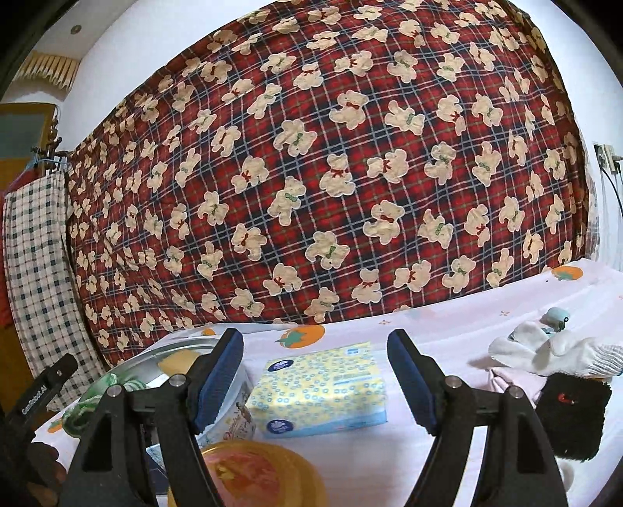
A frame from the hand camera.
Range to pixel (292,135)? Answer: About 37.3 cm.
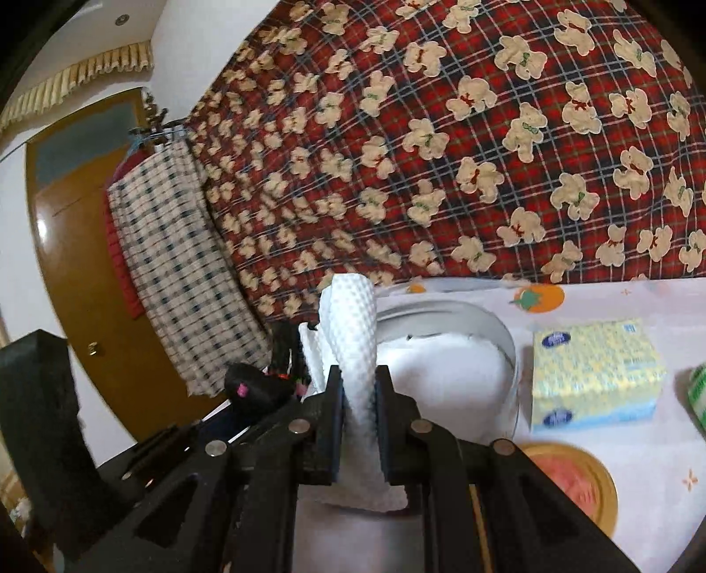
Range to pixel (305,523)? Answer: About 18.3 cm.
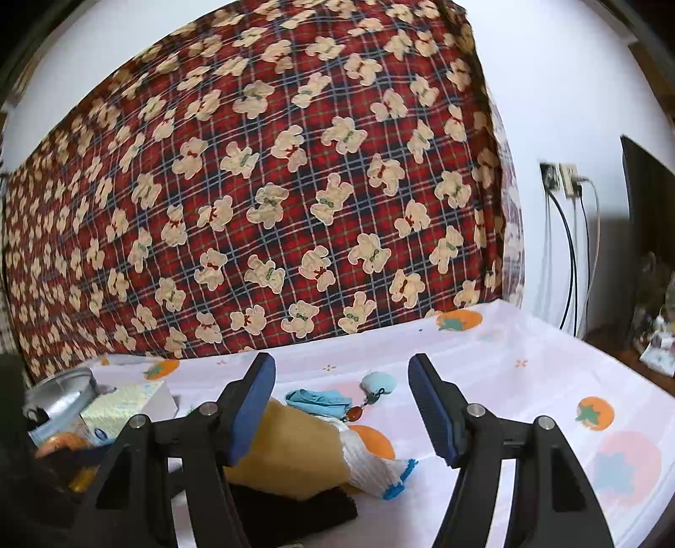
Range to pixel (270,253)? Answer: About 42.6 cm.
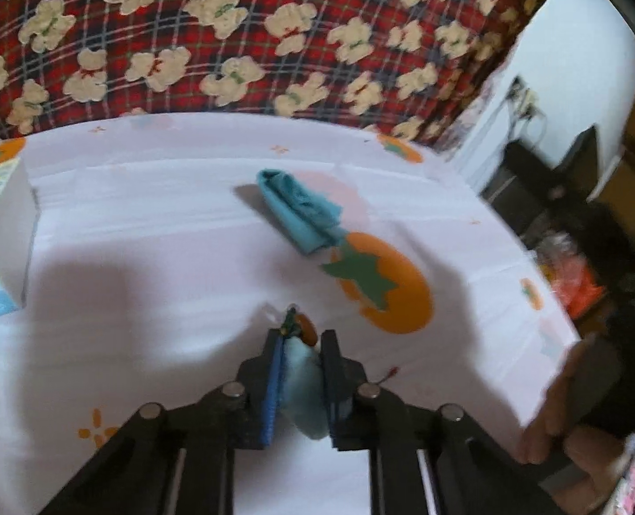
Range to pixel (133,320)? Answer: About 10.9 cm.
